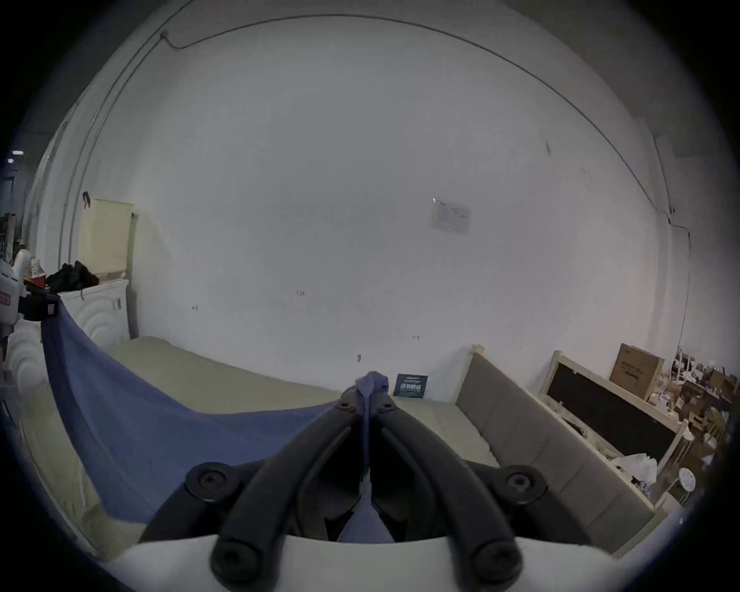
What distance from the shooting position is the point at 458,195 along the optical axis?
39.69 inches

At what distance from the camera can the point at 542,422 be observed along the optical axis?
0.485 meters

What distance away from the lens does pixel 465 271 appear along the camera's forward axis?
1069mm

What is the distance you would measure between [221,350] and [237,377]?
0.219m

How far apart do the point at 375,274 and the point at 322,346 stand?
44.7 cm

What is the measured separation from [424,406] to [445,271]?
70.3 centimetres

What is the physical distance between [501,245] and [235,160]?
154.0cm

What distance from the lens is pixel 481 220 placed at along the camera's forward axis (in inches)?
40.79

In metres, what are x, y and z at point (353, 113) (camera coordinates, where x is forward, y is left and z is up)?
(0.896, 0.087, 0.973)

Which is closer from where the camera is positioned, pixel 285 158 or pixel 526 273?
pixel 285 158

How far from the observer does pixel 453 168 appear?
0.982 meters

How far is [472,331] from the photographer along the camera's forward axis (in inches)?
44.00

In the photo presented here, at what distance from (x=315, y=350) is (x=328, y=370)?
126 mm

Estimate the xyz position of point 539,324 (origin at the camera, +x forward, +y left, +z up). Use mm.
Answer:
(1158, -1110, -182)

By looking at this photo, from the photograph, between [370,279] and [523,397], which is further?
[370,279]

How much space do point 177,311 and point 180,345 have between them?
0.701 ft

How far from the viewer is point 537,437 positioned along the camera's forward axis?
0.472 m

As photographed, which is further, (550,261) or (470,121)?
(550,261)

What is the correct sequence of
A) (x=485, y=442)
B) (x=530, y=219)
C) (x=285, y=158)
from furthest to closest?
(x=530, y=219)
(x=285, y=158)
(x=485, y=442)

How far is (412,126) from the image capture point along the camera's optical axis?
92.9cm

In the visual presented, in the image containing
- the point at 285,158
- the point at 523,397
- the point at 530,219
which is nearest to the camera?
the point at 523,397

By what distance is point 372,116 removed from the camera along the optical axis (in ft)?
2.972

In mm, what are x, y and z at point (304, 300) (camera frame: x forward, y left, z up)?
(1034, 319, -19)
